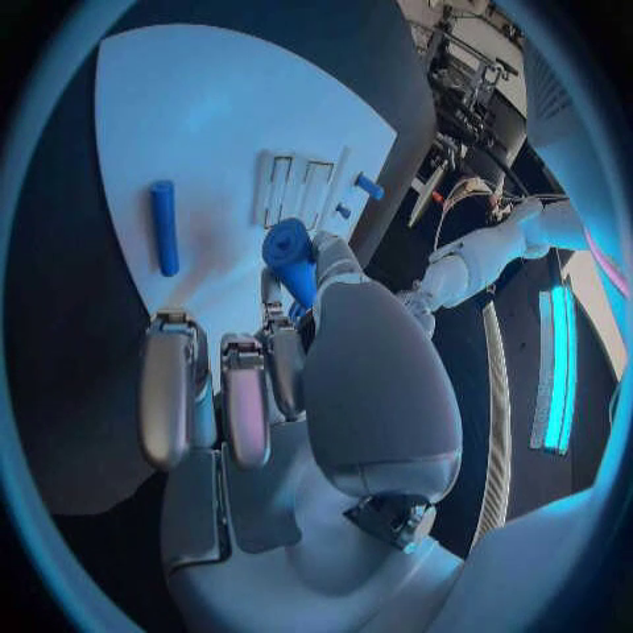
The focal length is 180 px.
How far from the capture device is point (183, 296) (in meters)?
0.132

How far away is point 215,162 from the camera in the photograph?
9.2 centimetres

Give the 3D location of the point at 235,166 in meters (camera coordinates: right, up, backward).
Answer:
(-0.057, 0.086, -0.105)

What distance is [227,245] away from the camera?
0.145 meters

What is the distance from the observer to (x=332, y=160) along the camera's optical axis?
17.8 cm

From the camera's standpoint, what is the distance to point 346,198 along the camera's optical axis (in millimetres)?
250

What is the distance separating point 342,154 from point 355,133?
0.097 ft

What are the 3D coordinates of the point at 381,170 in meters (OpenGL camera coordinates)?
(0.136, 0.227, -0.294)

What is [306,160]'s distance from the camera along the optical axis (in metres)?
0.133

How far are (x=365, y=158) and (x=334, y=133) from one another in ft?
0.324

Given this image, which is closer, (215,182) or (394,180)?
(215,182)

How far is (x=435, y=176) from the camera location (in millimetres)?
1111

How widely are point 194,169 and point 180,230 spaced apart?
3.6 centimetres

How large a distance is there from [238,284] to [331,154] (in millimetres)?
158

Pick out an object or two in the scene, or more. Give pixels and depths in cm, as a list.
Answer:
- rod (164, 226): 7.7 cm

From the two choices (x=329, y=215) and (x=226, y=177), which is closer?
(x=226, y=177)

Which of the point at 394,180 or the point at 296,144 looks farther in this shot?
the point at 394,180

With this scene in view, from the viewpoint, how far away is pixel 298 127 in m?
0.120
